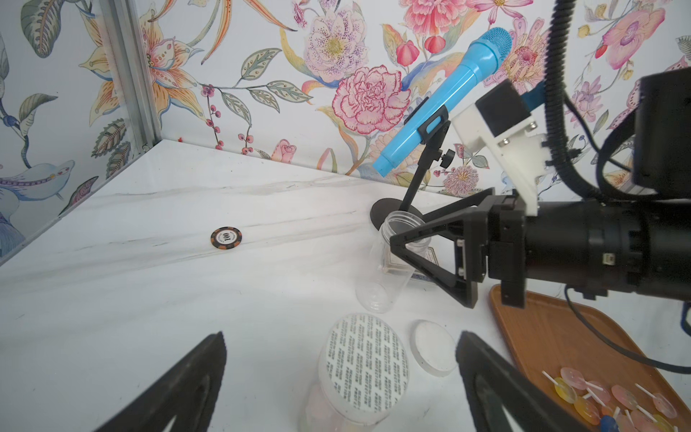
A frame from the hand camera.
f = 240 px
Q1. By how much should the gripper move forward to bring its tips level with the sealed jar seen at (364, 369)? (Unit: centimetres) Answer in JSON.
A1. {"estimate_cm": 2.4}

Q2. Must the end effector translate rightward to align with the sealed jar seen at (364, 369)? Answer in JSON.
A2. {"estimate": true}

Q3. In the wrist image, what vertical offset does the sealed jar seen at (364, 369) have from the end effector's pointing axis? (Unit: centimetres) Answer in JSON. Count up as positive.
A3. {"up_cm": -5.3}

